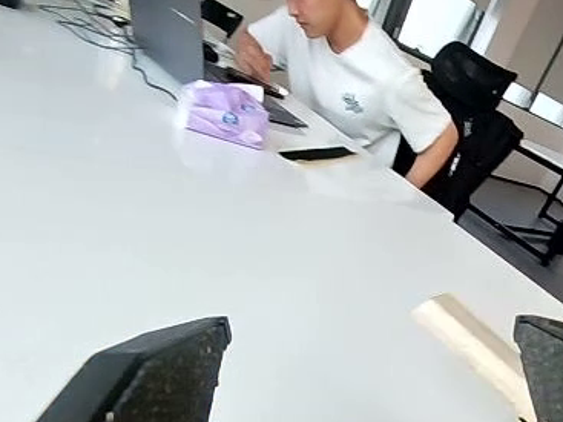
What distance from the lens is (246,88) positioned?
0.77 metres

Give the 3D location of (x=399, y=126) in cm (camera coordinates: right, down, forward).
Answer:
(29.2, -20.6, 116.7)

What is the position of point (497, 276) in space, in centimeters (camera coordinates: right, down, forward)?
(32.6, 9.6, 66.0)

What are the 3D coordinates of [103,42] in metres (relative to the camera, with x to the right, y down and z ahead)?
(-0.344, -0.325, 1.079)

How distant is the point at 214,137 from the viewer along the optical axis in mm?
782

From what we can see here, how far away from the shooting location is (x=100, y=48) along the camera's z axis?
102.6 cm

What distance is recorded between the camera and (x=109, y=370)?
67mm

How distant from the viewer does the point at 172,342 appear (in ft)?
0.25

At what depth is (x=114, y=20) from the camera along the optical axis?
1.29 meters

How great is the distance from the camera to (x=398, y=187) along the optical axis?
3.063 feet

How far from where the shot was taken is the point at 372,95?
115.8cm

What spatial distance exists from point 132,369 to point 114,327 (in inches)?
11.28

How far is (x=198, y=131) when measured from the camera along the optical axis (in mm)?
774
